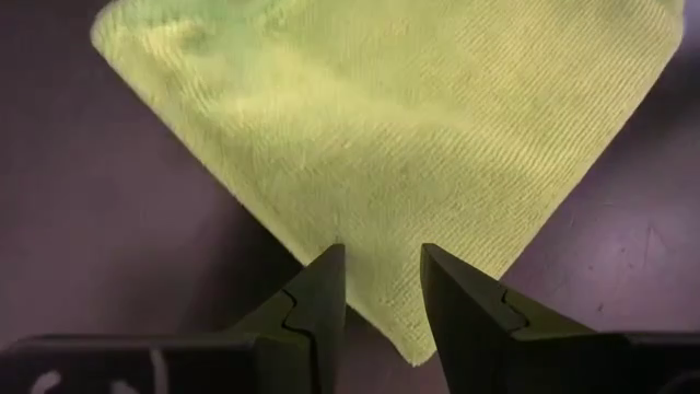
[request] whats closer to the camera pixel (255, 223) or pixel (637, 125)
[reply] pixel (255, 223)
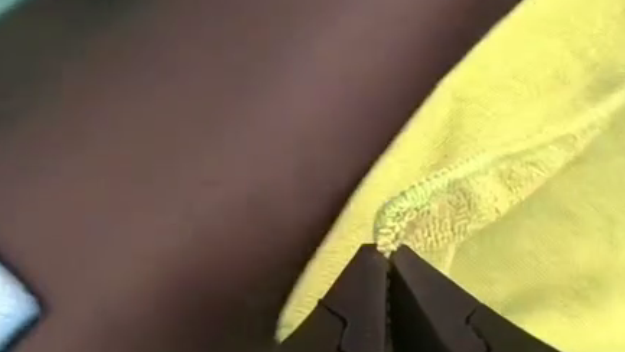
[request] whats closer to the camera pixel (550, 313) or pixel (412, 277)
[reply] pixel (412, 277)
